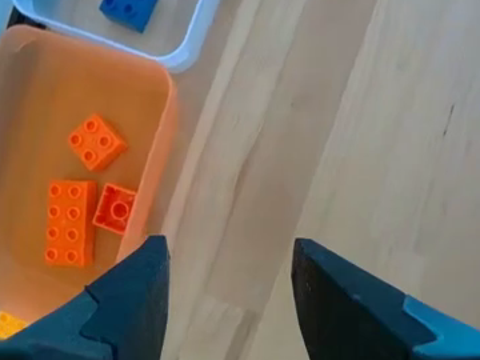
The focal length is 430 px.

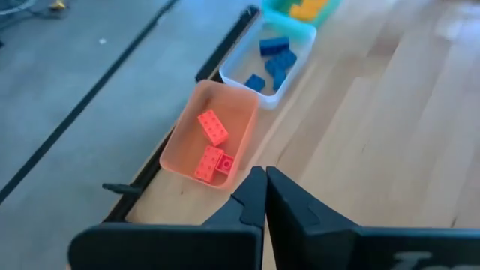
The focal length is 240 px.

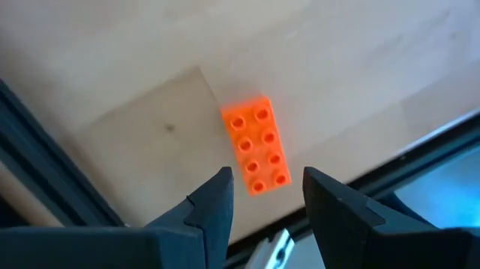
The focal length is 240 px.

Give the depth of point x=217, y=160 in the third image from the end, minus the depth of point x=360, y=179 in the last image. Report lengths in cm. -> 11.6 centimetres
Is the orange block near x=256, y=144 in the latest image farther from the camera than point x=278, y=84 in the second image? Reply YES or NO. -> NO
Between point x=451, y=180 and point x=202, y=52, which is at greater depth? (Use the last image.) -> point x=451, y=180
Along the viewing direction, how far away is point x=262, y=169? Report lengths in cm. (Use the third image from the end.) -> 32.9 centimetres
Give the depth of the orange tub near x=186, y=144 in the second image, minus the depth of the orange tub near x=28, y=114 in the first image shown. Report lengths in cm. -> 14.8 centimetres
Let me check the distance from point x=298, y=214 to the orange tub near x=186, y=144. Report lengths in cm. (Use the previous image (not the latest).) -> 43.2 centimetres
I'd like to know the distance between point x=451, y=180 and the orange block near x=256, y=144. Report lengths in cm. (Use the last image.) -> 20.5 centimetres
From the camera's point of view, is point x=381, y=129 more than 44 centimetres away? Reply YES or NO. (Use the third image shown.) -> NO
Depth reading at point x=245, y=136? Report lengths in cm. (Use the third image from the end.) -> 33.0 centimetres
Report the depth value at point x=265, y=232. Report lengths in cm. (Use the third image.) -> 21.9 centimetres
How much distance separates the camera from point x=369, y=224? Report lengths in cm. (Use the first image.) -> 32.3 centimetres
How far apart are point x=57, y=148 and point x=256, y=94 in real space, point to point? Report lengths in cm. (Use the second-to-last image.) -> 156.8 centimetres
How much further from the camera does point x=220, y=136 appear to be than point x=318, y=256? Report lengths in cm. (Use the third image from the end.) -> 23.7 centimetres
